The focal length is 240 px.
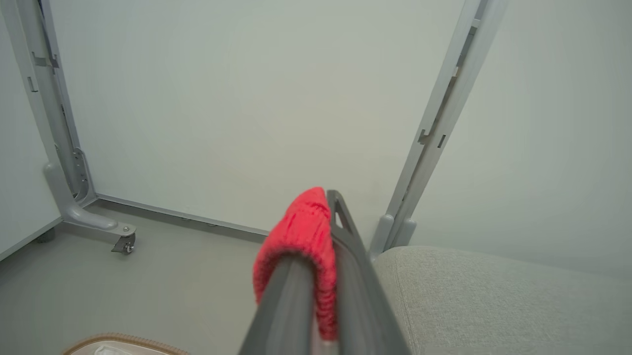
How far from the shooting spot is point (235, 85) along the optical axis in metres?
0.599

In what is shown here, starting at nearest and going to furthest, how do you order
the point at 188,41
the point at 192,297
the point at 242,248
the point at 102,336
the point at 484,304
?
the point at 484,304 < the point at 102,336 < the point at 188,41 < the point at 192,297 < the point at 242,248

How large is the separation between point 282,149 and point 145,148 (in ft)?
1.337

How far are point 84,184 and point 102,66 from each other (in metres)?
0.399

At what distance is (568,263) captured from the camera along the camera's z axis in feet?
2.379

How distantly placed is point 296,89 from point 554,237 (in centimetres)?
86.1

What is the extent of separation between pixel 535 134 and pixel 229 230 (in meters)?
0.942

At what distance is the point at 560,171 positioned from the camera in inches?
23.95

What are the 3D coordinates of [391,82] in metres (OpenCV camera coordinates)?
(0.178, -0.222, 0.567)

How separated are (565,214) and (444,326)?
2.138 feet

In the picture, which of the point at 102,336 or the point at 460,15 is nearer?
the point at 102,336

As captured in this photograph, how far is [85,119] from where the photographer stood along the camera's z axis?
0.675 metres

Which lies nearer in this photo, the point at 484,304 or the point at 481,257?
the point at 484,304

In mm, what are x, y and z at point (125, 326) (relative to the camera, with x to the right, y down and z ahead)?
(-436, 345, 536)

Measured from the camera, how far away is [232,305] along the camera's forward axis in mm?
629

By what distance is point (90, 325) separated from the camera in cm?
52.2

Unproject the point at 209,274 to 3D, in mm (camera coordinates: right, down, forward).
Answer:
(-308, 284, 698)

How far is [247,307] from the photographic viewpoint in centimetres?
63.1

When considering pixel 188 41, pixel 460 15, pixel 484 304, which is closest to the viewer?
pixel 484 304

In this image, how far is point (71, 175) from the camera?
72.3 cm

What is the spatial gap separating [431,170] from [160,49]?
0.750m

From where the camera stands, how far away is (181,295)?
62.9cm

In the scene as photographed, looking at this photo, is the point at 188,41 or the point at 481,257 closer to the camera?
the point at 481,257
